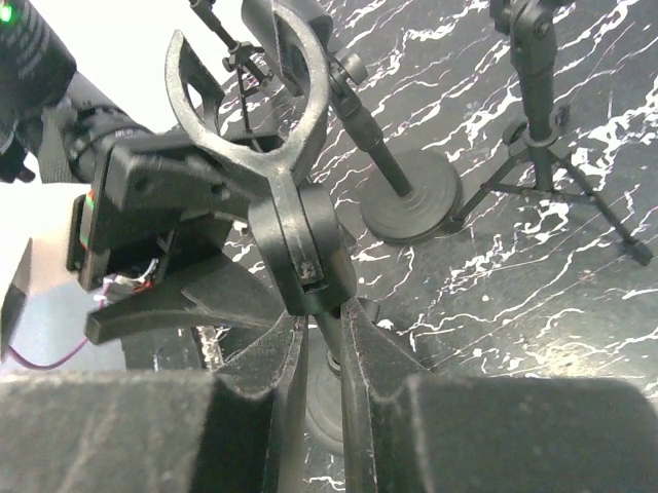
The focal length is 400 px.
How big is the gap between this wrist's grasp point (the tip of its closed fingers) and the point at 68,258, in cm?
12.8

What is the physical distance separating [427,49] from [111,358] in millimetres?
605

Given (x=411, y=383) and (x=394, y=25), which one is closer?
(x=411, y=383)

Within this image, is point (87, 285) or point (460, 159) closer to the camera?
point (87, 285)

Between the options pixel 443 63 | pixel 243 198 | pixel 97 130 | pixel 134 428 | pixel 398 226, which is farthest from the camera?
pixel 443 63

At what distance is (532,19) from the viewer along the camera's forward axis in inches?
7.99

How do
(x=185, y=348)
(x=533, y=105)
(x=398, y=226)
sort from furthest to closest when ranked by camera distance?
1. (x=185, y=348)
2. (x=398, y=226)
3. (x=533, y=105)

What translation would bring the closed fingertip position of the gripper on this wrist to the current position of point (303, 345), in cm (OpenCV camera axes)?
(-0.5, 0.5, -4.6)

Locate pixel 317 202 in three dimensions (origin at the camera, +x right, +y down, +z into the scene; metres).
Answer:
(-0.003, -0.013, 0.108)

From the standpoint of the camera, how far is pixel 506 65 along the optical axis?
44.1cm

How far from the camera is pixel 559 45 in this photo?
419 mm

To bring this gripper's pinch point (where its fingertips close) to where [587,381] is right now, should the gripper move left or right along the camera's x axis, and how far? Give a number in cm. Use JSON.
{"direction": "right", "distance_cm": 2.4}

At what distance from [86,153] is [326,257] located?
6.50 inches

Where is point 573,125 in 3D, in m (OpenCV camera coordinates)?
(0.233, -0.119, 0.381)

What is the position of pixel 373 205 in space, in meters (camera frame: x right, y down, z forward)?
(0.048, -0.048, 0.438)

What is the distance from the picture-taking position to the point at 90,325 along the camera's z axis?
20.7 centimetres

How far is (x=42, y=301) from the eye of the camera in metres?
0.720

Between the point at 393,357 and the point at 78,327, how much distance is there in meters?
0.697

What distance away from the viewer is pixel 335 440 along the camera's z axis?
0.360 m

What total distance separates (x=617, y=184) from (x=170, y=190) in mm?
362

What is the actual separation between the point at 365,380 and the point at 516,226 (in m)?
0.346

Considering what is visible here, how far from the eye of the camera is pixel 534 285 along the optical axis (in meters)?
0.347

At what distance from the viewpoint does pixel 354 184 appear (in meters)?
0.482

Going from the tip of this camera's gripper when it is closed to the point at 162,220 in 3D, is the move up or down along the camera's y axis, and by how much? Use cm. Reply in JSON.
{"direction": "up", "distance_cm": 3.5}

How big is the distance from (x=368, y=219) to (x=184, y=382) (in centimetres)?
40.9

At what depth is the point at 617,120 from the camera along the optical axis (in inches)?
14.30
